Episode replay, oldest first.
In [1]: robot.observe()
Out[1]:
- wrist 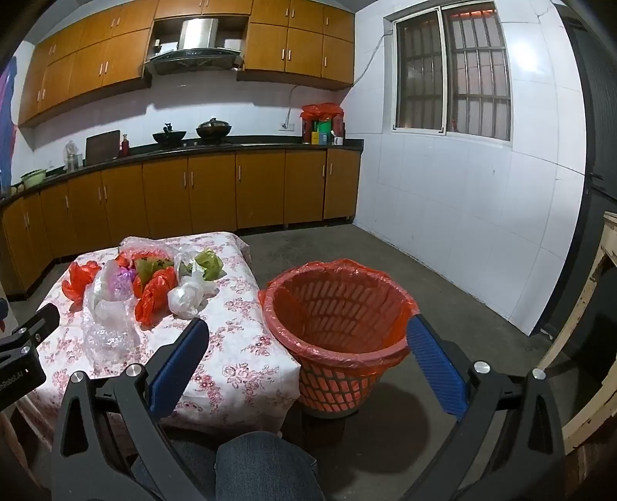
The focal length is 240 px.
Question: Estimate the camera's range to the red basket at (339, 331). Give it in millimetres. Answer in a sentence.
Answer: Looking through the camera, the red basket at (339, 331) is about 569 mm away.

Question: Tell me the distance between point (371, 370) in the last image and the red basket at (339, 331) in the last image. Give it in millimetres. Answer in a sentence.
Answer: Point (371, 370) in the last image and the red basket at (339, 331) in the last image are 284 mm apart.

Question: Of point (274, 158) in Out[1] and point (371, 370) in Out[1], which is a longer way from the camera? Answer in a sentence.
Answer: Measured from the camera, the farther of point (274, 158) in Out[1] and point (371, 370) in Out[1] is point (274, 158) in Out[1].

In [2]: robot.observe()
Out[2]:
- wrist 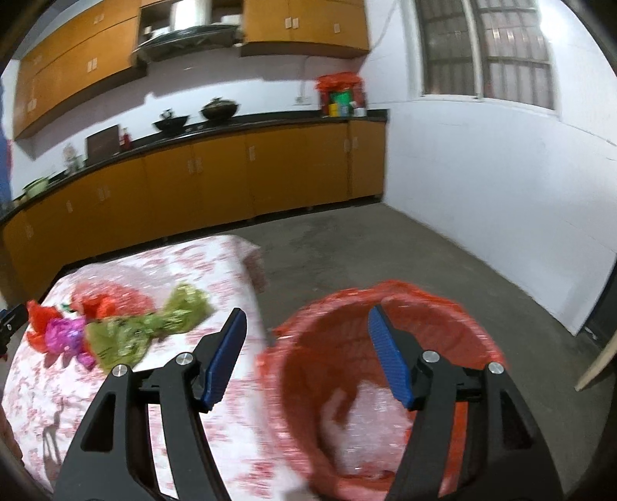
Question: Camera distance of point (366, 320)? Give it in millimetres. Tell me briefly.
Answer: Point (366, 320) appears at a camera distance of 334 mm.

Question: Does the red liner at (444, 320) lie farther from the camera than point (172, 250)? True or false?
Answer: false

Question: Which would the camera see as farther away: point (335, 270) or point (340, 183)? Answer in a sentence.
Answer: From the camera's viewpoint, the farther of point (335, 270) and point (340, 183) is point (340, 183).

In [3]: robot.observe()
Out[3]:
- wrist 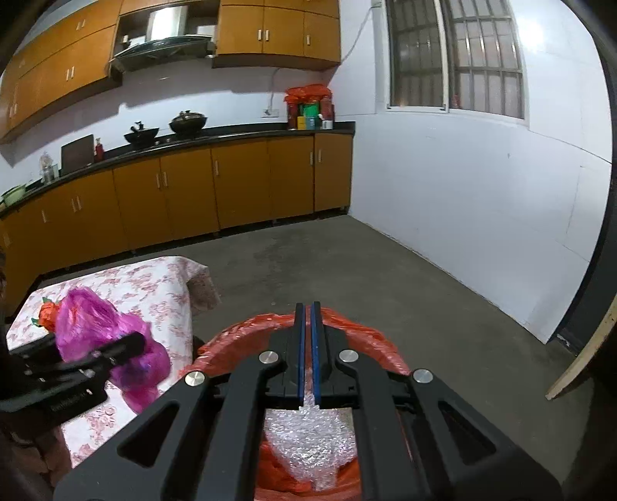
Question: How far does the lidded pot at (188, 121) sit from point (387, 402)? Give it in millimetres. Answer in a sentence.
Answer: The straight-line distance between point (387, 402) and the lidded pot at (188, 121) is 1881 mm.

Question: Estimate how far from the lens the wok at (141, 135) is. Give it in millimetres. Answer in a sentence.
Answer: The camera sees the wok at (141, 135) at a depth of 1289 mm.

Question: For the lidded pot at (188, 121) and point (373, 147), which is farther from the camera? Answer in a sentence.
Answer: In this photo, of the lidded pot at (188, 121) and point (373, 147), the more distant one is point (373, 147).

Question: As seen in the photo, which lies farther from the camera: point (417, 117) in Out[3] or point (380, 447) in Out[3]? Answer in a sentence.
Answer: Depth comparison of point (417, 117) in Out[3] and point (380, 447) in Out[3]: the farther is point (417, 117) in Out[3].

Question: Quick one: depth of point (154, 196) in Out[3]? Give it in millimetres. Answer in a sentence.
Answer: From where the picture was taken, point (154, 196) in Out[3] is about 1387 mm away.

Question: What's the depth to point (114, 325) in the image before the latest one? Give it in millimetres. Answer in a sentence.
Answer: Point (114, 325) in the image before the latest one is at a depth of 222 mm.

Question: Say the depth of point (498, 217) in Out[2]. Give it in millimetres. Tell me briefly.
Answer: Point (498, 217) in Out[2] is at a depth of 1020 mm.

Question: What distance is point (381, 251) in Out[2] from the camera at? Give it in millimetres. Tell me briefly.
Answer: The depth of point (381, 251) in Out[2] is 1377 mm.

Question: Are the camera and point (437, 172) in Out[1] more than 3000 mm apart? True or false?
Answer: false

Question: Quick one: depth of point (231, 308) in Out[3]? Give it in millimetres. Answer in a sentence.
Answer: Point (231, 308) in Out[3] has a depth from the camera of 1089 mm.

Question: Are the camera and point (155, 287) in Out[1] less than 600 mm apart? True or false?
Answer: true

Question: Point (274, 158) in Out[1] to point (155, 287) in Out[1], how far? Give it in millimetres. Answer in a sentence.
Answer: Between point (274, 158) in Out[1] and point (155, 287) in Out[1], the distance is 1681 mm.

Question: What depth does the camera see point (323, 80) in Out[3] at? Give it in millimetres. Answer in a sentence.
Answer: The distance between the lens and point (323, 80) in Out[3] is 1975 mm.

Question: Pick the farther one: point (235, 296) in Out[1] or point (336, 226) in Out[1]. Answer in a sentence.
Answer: Given point (235, 296) in Out[1] and point (336, 226) in Out[1], the farther one from the lens is point (336, 226) in Out[1].

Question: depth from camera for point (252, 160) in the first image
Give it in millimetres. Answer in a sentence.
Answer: In camera coordinates, point (252, 160) in the first image has a depth of 1745 mm.

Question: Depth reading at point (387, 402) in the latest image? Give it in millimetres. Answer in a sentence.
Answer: The distance between the camera and point (387, 402) in the latest image comes out to 55 mm.

